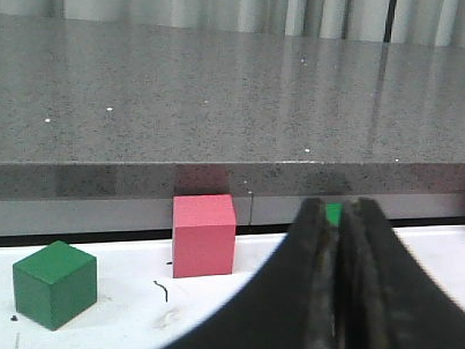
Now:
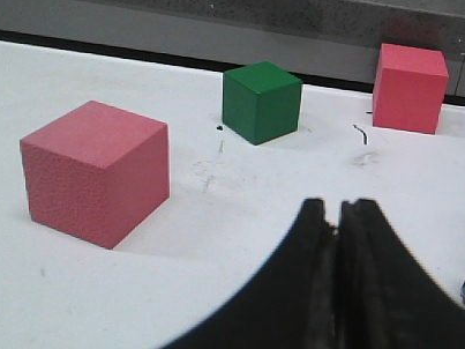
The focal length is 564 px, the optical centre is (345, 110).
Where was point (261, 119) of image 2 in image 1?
[56, 305]
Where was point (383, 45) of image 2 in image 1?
[176, 199]
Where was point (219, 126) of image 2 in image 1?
[14, 316]
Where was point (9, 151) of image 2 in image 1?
out of view
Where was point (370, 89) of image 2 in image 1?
[169, 237]
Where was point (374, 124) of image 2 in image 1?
[174, 276]
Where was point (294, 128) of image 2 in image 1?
[94, 301]
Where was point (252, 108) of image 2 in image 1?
[45, 298]
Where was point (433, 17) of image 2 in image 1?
[218, 167]
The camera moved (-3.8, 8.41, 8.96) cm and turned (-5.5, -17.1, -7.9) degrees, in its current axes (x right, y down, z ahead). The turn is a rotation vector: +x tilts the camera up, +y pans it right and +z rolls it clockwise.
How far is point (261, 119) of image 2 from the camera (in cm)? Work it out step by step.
Match in image 1: (56, 305)
Lens distortion: small
Corrected for the turn = (56, 305) rotated by (5.5, 17.1, 7.9) degrees = (232, 205)
Disparity in y = 205 - 119 = 86 px
Pixels from centre = 205 - 110 = 95 px
Depth = (focal length · move down - pixels from centre · move ahead) / disparity = (564 · 8.41 - 95 · 8.96) / 86 = (4743.24 - 851.2) / 86 = 3892.04 / 86 = 45.3 cm
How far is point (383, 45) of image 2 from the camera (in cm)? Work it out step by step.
Match in image 1: (176, 199)
Lens distortion: small
Corrected for the turn = (176, 199) rotated by (5.5, 17.1, 7.9) degrees = (343, 130)
Disparity in y = 130 - 45 = 85 px
Pixels from centre = 130 - 110 = 20 px
Depth = (focal length · move down - pixels from centre · move ahead) / disparity = (564 · 8.41 - 20 · 8.96) / 85 = (4743.24 - 179.2) / 85 = 4564.04 / 85 = 53.7 cm
